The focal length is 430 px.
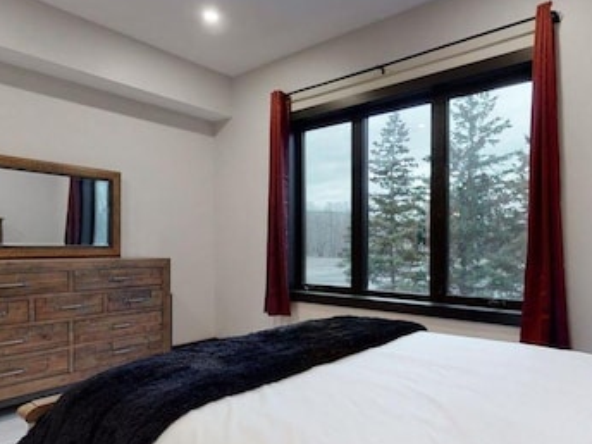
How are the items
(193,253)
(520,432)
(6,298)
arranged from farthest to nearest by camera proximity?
(193,253) > (6,298) > (520,432)

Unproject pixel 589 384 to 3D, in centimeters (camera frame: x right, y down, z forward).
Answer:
(90, 50, 118)

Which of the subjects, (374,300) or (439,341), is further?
(374,300)

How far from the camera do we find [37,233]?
11.5 ft

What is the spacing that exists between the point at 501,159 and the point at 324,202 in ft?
5.27

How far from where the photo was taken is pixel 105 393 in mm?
1307

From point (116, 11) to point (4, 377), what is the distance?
2561 millimetres

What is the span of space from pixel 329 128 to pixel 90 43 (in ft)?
6.22

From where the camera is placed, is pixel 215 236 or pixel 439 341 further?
pixel 215 236

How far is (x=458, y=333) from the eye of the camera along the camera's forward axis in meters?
2.69

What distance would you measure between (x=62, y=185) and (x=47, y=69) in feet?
2.76

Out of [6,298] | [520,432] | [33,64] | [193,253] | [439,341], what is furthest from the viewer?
[193,253]

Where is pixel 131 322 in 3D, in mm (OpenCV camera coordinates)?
(-1215, 782, 3481)

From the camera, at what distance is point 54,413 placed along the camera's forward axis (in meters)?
1.36

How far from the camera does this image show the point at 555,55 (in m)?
2.33

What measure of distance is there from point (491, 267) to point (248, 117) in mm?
2649

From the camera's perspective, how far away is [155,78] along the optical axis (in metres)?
3.94

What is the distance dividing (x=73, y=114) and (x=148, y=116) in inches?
24.8

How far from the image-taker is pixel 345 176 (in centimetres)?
367

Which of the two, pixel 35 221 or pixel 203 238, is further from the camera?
pixel 203 238

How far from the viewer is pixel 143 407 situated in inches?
46.0

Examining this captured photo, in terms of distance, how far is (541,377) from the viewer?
1.28 metres

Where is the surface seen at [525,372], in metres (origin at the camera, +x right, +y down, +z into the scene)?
(0.78, 0.51, 1.34)
